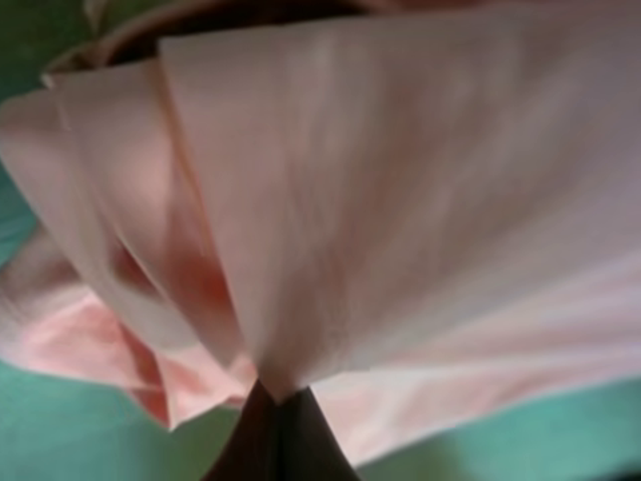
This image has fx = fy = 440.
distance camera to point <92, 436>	18.6 cm
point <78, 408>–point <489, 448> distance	23.0 cm
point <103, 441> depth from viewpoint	18.9 cm
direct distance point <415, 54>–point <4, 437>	21.8 cm
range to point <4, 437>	17.4 cm
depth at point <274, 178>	11.3 cm
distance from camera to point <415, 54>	11.8 cm
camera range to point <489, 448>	26.7 cm
